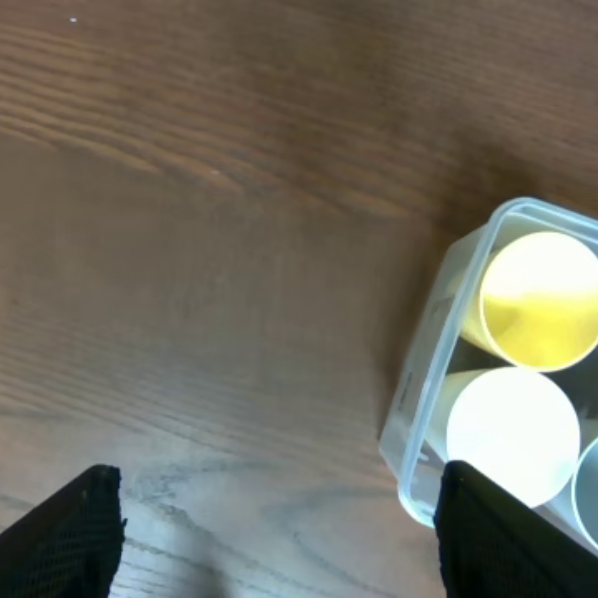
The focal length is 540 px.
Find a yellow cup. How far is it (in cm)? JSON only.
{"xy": [539, 313], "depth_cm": 32.4}
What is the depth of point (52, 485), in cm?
37.2
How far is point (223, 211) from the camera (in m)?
0.38
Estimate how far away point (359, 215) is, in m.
0.39
